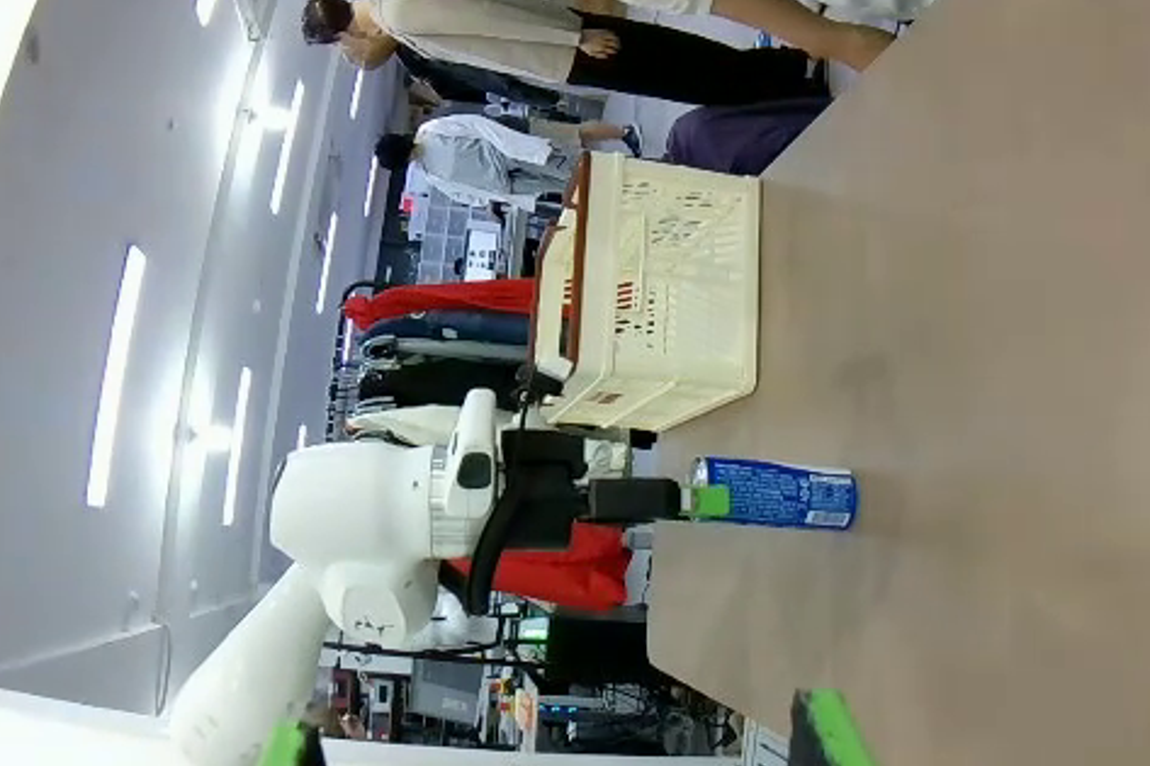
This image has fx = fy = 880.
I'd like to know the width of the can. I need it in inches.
Around 2 inches.

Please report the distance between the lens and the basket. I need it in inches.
Around 36 inches.

